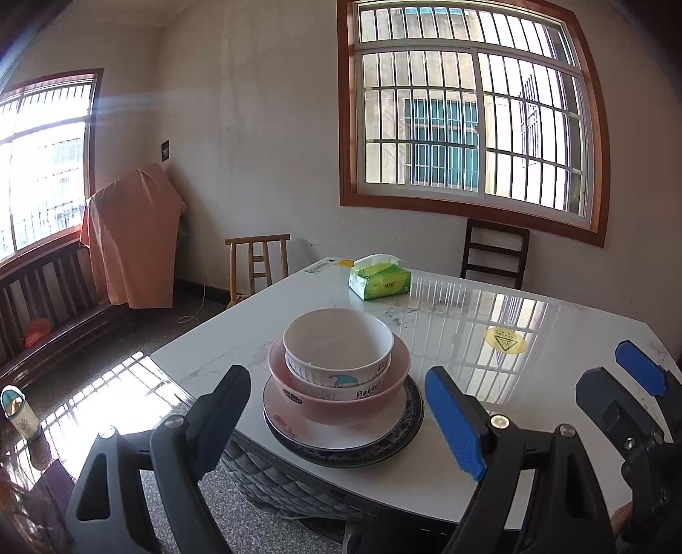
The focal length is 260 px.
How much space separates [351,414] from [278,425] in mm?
88

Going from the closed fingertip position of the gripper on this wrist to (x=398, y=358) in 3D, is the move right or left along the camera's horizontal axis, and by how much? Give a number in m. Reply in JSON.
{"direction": "right", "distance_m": 0.066}

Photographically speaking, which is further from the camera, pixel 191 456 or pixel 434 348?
pixel 434 348

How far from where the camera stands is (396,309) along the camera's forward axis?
0.581 metres

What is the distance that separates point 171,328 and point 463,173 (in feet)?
7.430

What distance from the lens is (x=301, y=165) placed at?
4.602 ft

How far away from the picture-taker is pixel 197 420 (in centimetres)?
7.2

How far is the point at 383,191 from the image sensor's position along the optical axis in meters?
1.344

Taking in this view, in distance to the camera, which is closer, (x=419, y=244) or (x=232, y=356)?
(x=232, y=356)

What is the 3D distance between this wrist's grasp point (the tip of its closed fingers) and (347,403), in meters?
0.098

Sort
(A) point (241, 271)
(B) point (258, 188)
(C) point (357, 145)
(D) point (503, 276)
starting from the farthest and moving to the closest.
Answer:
(A) point (241, 271) → (B) point (258, 188) → (C) point (357, 145) → (D) point (503, 276)

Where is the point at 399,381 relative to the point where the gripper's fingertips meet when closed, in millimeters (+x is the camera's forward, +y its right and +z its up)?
(99, 59, -46)

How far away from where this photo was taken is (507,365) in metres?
0.372

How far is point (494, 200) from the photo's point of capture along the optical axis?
1.128 meters

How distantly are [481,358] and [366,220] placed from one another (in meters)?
1.104

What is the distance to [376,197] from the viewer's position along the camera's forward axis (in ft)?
4.272

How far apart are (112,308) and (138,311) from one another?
27.2 cm

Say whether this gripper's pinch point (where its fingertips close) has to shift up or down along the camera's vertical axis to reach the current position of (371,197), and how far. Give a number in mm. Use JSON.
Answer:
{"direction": "up", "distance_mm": 546}

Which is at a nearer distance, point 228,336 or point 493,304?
point 228,336

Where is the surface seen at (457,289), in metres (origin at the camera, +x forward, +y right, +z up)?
(0.677, 0.339, 0.012)

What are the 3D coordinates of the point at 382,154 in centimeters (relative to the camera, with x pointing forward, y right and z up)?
(139.4, 27.9, 83.6)

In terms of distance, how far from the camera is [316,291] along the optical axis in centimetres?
67.7

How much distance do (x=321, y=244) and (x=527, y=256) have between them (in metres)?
1.169

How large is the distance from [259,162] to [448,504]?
1.809 m

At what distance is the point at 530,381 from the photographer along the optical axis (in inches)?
12.86

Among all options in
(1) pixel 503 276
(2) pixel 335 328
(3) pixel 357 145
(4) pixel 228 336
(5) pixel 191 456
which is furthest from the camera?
(3) pixel 357 145

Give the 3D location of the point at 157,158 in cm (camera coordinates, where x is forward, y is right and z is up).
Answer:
(191.4, -179.8, 137.1)
